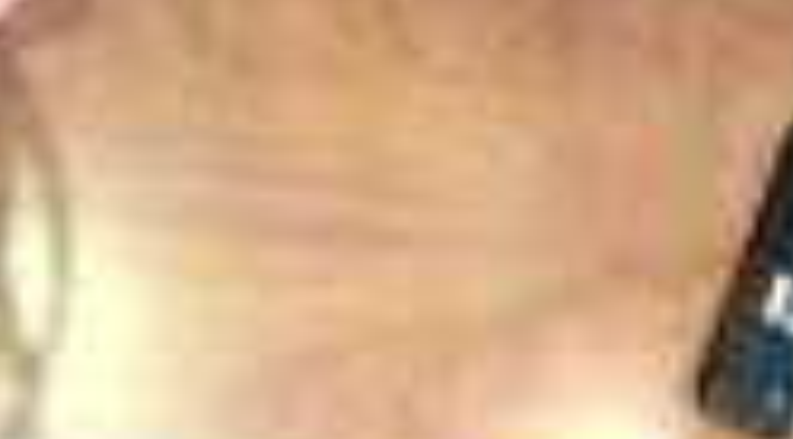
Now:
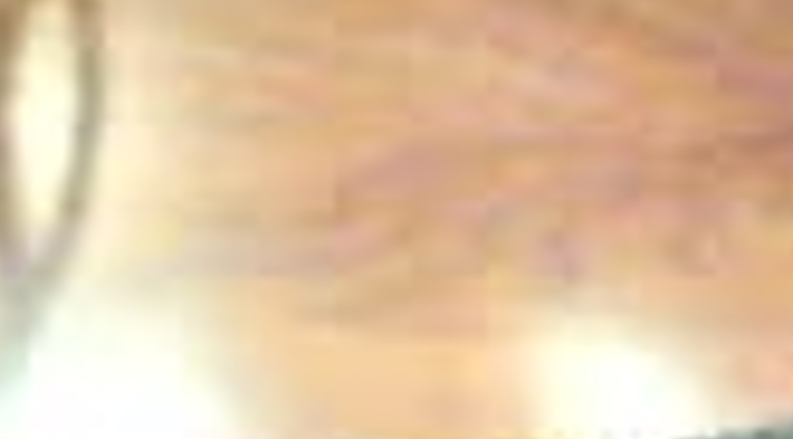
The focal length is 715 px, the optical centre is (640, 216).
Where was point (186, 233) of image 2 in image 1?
out of view
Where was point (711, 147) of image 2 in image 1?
[524, 309]
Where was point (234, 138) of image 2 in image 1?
[141, 380]
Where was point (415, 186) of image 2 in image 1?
[276, 389]
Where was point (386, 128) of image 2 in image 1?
[247, 354]
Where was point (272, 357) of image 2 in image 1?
out of view
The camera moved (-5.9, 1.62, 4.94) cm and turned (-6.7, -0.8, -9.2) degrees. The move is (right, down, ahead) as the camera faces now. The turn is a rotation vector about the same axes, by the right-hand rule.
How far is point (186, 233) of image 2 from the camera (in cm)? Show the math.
Match in image 1: out of view, so can't triangulate
Depth ~ 11.3 cm
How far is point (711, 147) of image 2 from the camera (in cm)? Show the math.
Match in image 1: (524, 309)
Lens distortion: small
Without the rotation = (524, 309) rotated by (6.7, 0.8, 9.2) degrees = (528, 206)
Parallax in x = 528 - 711 = -183 px
Pixels from centre = 528 - 640 = -112 px
Depth = (focal length * move right - pixels from centre * move ahead) / parallax = (715 * (-5.9) - (-112) * 4.94) / (-183) = (-4218.5 - (-553.28)) / (-183) = -3665.22 / (-183) = 20.0 cm
